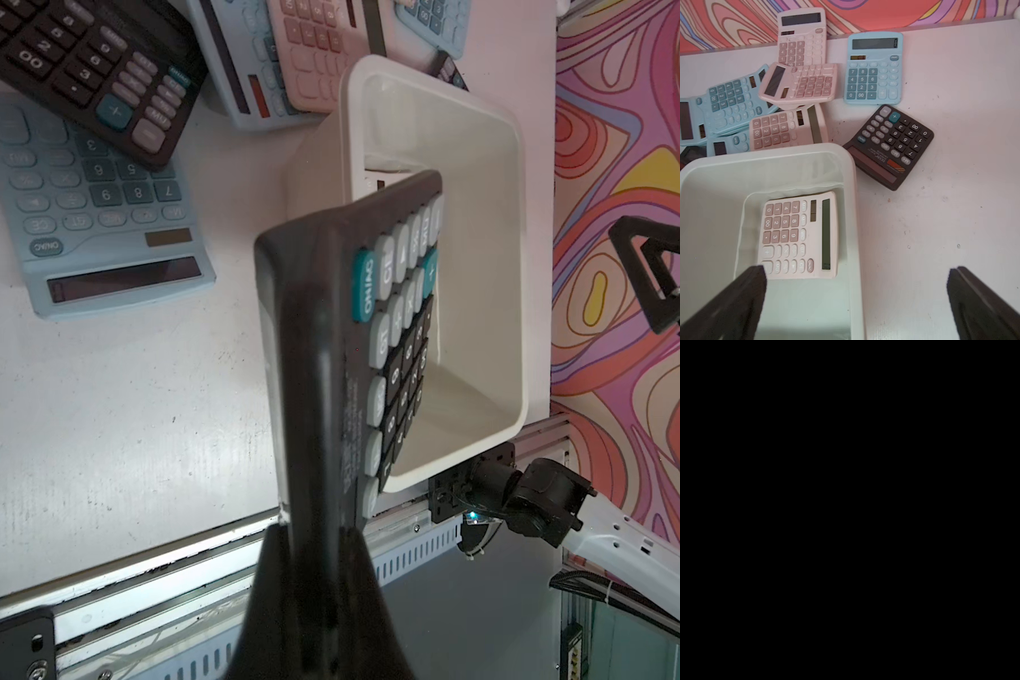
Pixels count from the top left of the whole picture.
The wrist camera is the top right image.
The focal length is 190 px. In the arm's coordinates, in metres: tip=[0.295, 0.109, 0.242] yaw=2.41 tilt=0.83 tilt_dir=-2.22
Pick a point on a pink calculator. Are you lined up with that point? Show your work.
Pink calculator: at (798, 235)
Going straight down, the gripper lands at: (874, 257)
Gap right in the picture ≈ -0.122 m
Gap up in the picture ≈ 0.029 m
Picture right, in the arm's axes = (cos(yaw), sin(yaw)) = (cos(2.41), sin(2.41)) = (-0.744, 0.668)
Picture up, in the arm's axes = (-sin(yaw), cos(yaw)) = (-0.668, -0.744)
Move = gap right * picture right + gap up * picture up = -0.122 * (-0.744, 0.668) + 0.029 * (-0.668, -0.744) = (0.071, -0.103) m
Target = tip + move = (0.295, 0.109) + (0.071, -0.103) = (0.366, 0.006) m
Distance to move = sqrt(0.071^2 + (-0.103)^2) = 0.125 m
Lined up (within 0.02 m)? 0.125 >= 0.02, so no
